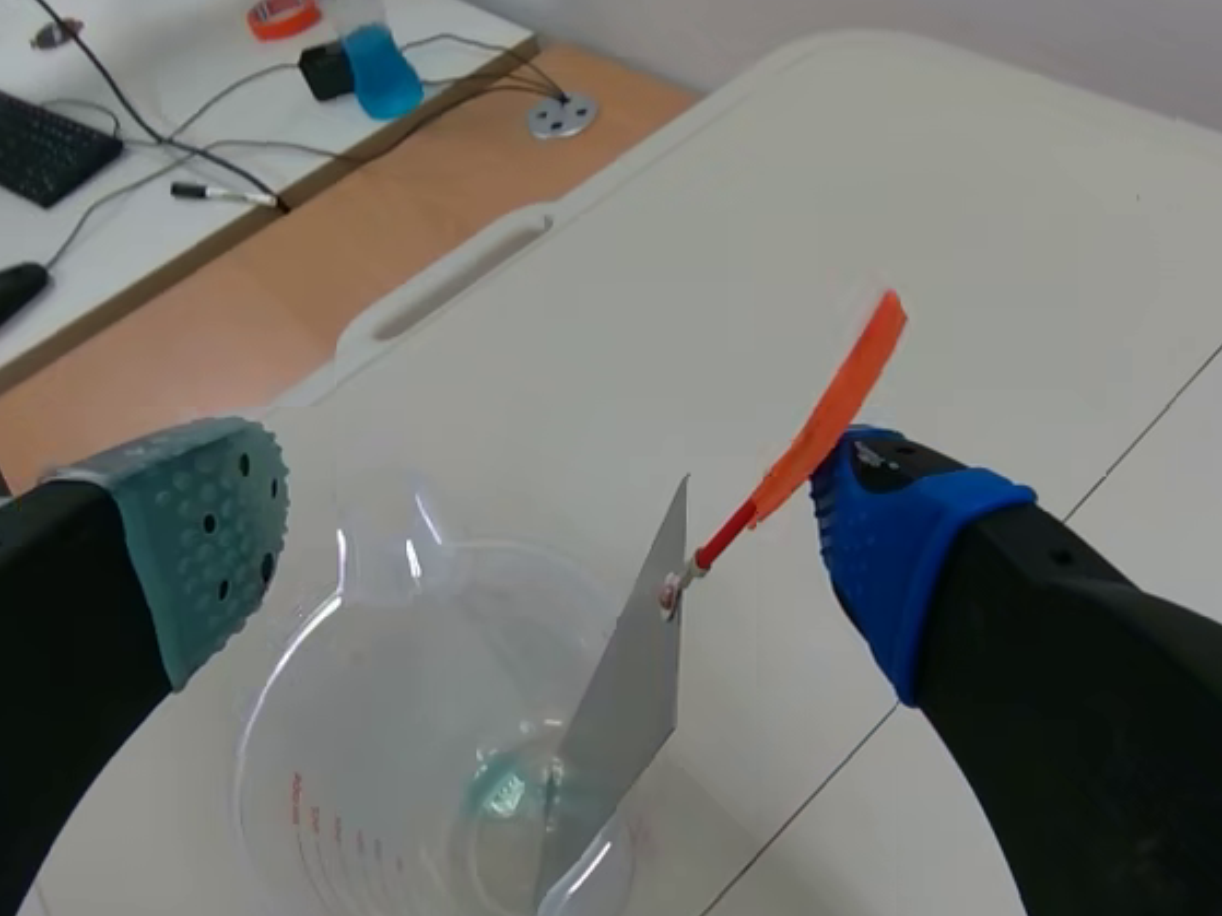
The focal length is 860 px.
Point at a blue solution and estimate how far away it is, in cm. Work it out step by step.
Pixel: (385, 79)
Opposite edges: (355, 83), (404, 59)
Span in the image = sqrt((404 - 355)^2 + (83 - 59)^2) = 55 px
Real span: about 5.7 cm
Depth = focal length * real span / span in the image = 860 * 5.7 / 55 = 89.1 cm
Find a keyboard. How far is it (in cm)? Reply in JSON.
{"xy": [16, 145], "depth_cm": 97.0}
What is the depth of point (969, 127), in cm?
40.5
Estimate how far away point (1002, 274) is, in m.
0.349
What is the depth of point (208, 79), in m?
1.014
